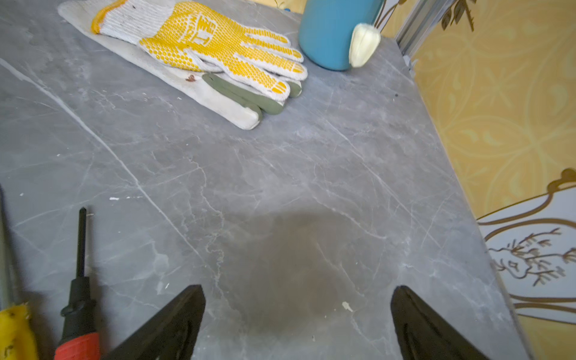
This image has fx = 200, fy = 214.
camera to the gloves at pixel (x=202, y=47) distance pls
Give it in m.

about 0.238 m

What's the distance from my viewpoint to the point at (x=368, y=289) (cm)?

about 18.7 cm

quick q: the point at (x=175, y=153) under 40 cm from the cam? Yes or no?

yes

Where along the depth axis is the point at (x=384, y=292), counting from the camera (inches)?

about 7.5 in

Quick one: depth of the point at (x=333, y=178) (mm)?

about 232 mm

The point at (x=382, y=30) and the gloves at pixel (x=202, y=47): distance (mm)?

about 405 mm

